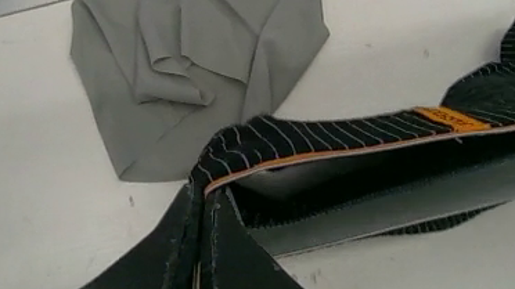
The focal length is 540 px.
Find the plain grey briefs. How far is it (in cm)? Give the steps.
Location: (202, 38)
Endpoints: (87, 94), (321, 1)
Apparent size = sqrt((321 - 87)^2 + (94 - 1)^2) = 252 px
True size ≈ 18.5 cm
Depth = focal length * true size / apparent size = 540 * 18.5 / 252 = 39.6 cm
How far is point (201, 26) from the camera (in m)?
0.391
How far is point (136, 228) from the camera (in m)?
0.364
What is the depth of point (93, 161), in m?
0.375
